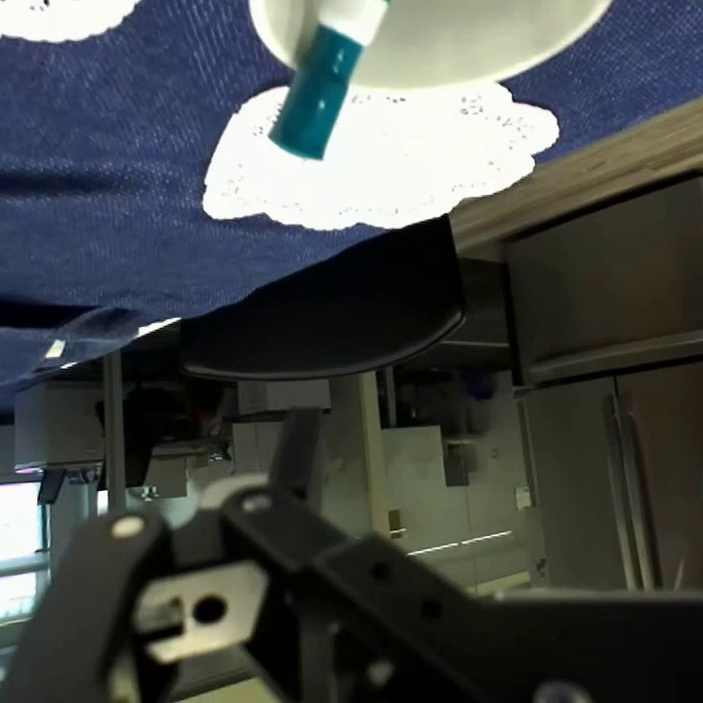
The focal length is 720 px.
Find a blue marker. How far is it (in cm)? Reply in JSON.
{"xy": [310, 120], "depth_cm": 20.7}
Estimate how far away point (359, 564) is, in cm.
9.3
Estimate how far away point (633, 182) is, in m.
3.113
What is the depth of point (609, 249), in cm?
336.3
